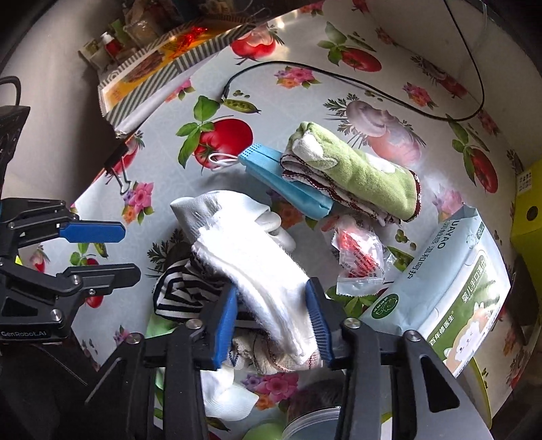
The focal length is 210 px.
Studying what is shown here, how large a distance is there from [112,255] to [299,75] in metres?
0.333

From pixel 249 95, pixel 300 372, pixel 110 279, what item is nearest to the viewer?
pixel 110 279

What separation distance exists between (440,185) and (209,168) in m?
0.253

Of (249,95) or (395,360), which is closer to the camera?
(395,360)

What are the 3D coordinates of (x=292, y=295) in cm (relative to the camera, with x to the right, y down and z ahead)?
(1.2, 3.7, 11.5)

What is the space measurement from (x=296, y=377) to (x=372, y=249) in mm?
128

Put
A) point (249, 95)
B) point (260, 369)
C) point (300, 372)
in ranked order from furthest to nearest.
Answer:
1. point (249, 95)
2. point (300, 372)
3. point (260, 369)

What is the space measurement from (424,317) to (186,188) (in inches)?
9.21

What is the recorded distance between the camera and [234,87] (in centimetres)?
22.8

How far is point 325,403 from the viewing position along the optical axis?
113 mm

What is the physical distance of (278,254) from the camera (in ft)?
0.414

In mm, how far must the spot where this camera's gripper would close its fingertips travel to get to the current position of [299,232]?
65

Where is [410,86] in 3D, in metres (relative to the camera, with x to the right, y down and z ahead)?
(0.210, -0.216, 0.202)

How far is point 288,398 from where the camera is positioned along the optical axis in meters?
0.146

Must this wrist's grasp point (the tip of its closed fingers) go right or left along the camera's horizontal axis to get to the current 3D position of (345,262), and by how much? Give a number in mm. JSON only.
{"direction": "right", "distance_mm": 50}

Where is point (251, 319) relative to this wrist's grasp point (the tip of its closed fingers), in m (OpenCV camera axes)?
(-0.014, 0.021, -0.003)

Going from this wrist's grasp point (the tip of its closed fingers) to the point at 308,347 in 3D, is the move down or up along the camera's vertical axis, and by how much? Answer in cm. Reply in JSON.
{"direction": "down", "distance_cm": 3.4}

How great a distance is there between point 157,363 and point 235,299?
2.25 inches

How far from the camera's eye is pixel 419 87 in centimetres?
20.0

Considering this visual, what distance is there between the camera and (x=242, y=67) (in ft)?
0.753

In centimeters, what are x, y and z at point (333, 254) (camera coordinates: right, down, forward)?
(4.9, 1.9, 15.8)

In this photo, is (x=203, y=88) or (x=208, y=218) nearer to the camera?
(x=208, y=218)

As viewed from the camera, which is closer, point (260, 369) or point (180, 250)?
point (260, 369)

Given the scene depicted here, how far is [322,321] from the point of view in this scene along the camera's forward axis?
81 millimetres

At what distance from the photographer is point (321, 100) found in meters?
0.207

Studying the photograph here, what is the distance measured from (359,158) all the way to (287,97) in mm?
147

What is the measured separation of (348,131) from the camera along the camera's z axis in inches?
7.63
